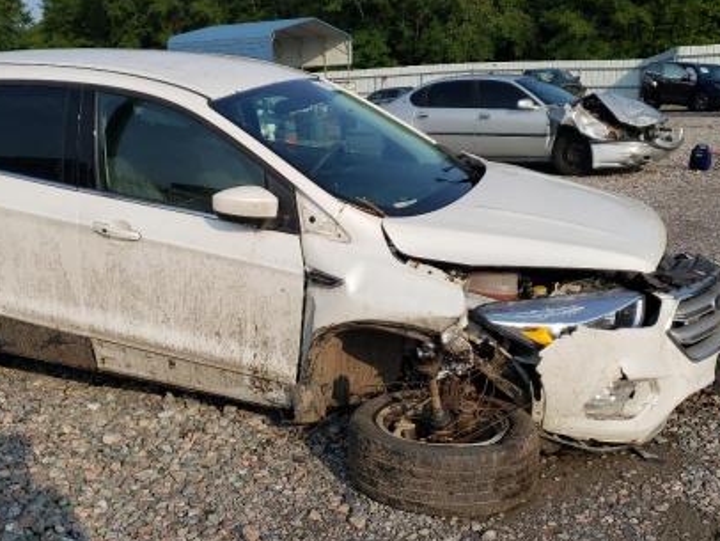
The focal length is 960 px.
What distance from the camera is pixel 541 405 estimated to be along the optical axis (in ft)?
13.6

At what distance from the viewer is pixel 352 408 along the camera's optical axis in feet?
15.2

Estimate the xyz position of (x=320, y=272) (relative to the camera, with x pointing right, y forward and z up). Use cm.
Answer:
(-18, 418, -1)

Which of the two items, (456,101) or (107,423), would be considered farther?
(456,101)

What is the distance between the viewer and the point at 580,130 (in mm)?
14491

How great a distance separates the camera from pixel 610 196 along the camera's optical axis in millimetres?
5164

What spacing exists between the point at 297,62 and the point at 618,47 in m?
18.5

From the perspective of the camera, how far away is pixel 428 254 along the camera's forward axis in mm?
4154

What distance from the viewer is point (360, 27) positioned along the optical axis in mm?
54352

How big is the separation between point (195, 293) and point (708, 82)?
2535 centimetres

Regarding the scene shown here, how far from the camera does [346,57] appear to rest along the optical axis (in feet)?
128

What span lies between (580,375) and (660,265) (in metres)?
0.82

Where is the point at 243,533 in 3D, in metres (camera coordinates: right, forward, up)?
(-0.47, 3.83, -1.07)

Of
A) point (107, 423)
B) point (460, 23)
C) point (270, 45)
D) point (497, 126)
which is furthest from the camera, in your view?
point (460, 23)

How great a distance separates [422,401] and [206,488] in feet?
3.41

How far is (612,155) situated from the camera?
569 inches

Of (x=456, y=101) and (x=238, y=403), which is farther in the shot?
(x=456, y=101)

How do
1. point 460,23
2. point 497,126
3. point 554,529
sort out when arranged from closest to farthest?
1. point 554,529
2. point 497,126
3. point 460,23

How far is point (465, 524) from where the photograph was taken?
12.8 ft

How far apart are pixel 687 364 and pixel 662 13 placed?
46.7 m

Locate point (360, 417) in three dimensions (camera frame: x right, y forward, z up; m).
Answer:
(0.00, 4.14, -0.64)

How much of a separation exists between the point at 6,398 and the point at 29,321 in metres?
0.64
